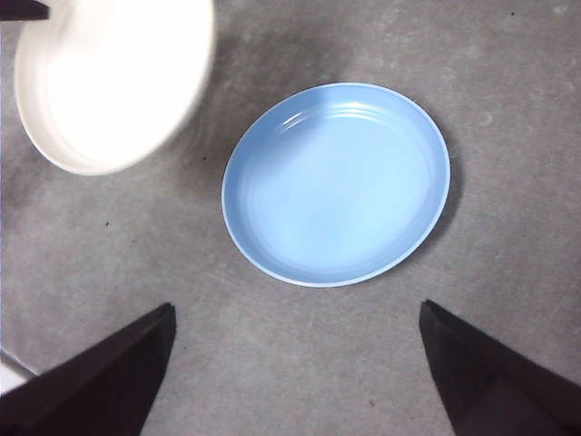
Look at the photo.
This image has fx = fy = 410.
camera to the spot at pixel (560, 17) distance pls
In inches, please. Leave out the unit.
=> 15.2
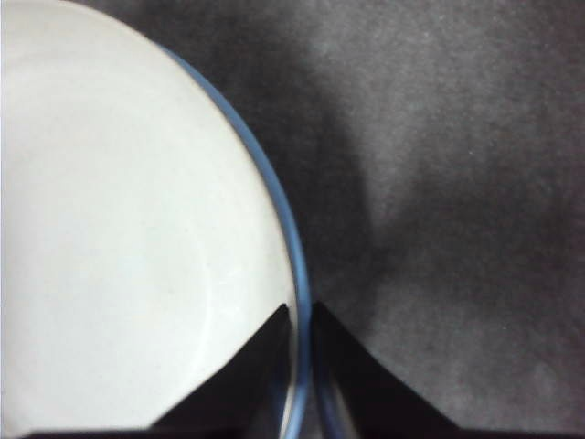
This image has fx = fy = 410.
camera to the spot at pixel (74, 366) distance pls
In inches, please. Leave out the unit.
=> 6.5
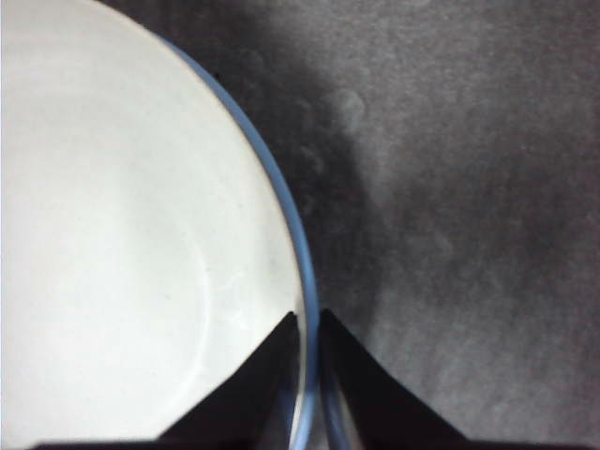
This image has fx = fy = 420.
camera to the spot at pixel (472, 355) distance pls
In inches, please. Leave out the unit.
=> 5.0
